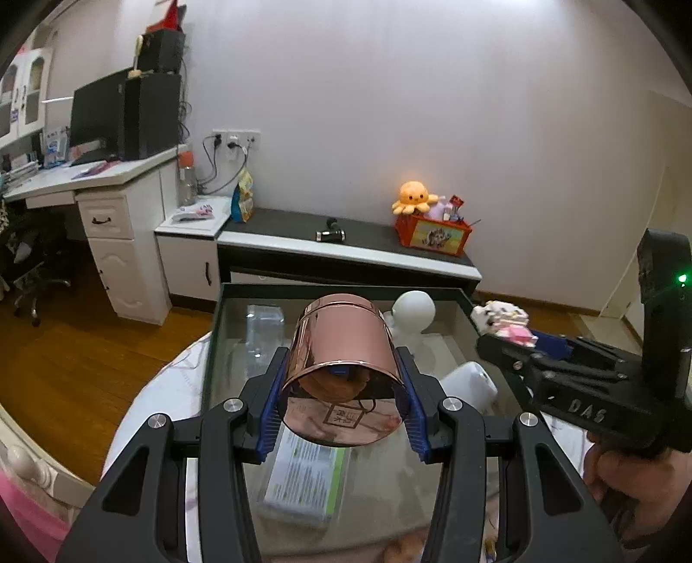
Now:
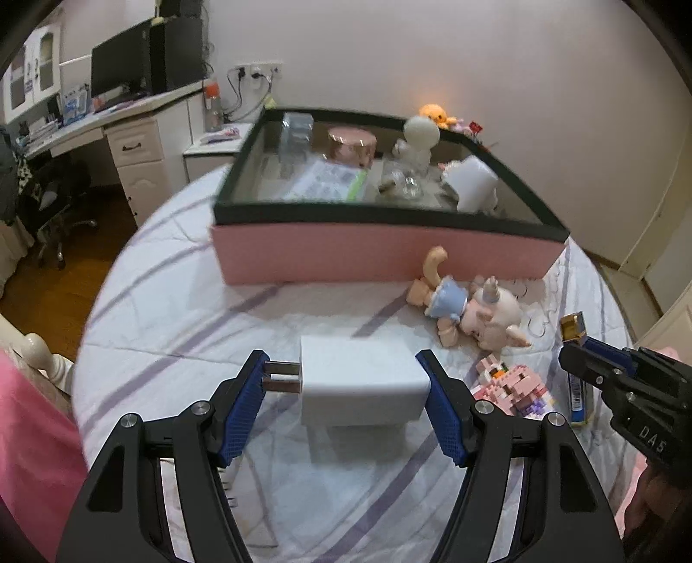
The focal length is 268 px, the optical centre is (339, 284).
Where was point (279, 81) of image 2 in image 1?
[255, 152]
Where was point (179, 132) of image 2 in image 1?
[150, 205]
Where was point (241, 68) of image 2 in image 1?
[217, 135]
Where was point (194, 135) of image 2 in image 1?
[167, 209]
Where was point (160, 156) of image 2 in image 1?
[129, 236]
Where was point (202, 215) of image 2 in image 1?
hidden
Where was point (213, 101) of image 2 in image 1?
[187, 172]
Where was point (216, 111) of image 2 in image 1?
[190, 183]
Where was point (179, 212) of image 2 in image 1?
hidden
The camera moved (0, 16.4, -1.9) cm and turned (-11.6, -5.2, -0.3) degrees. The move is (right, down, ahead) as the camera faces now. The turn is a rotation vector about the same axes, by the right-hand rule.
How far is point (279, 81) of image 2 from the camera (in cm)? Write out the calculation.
Same point in image 1: (255, 152)
Lens distortion: too large to triangulate
Depth by eye: about 100.4 cm
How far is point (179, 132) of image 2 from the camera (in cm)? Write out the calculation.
Same point in image 1: (150, 205)
Lens distortion: too large to triangulate
Depth by eye: about 84.6 cm
